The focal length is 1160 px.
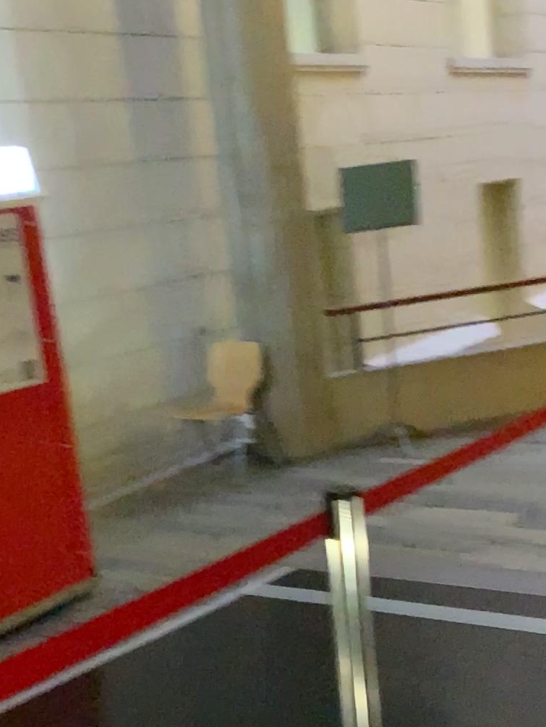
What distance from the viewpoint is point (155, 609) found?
1677 millimetres

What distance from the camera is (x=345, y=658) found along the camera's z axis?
6.86ft

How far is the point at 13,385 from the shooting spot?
4873 mm

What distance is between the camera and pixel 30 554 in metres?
4.85

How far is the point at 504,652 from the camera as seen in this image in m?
4.03
